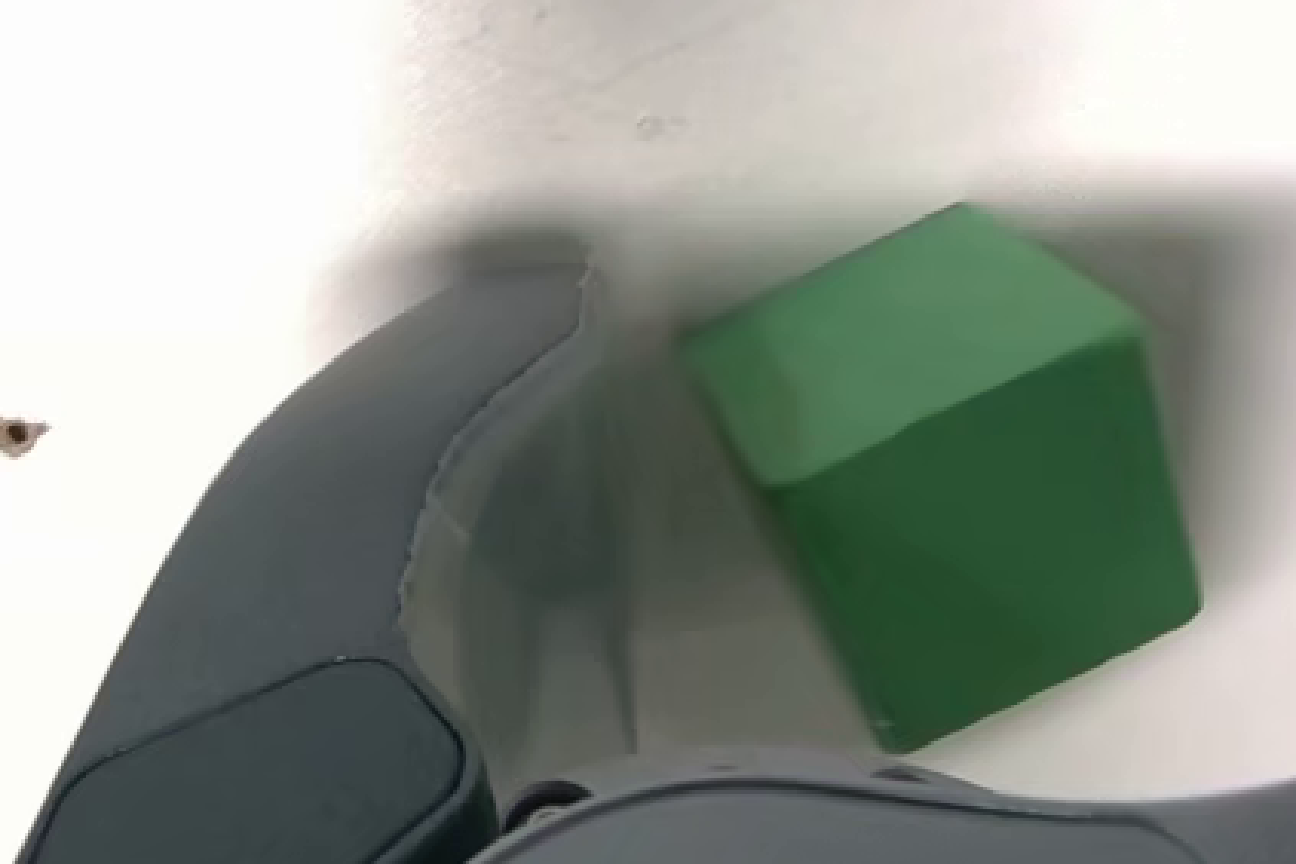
Q: Let me know the depth of the green cube. Report lengths in centimeters. Roughly is fine. Don't use digits.
A: twelve centimetres
Q: How much jaw opening does the green cube require, in centimeters? Roughly is fine. Don't use digits.
A: four centimetres
